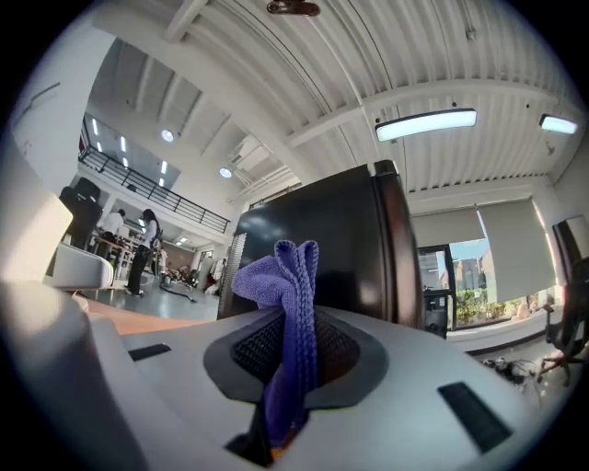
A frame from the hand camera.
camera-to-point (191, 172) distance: 5.12 meters
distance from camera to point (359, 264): 0.15 meters
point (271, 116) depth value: 1.40 meters
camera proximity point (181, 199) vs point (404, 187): point (404, 187)
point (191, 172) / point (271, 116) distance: 6.07 meters
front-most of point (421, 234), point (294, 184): point (421, 234)
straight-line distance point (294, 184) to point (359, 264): 5.59 meters
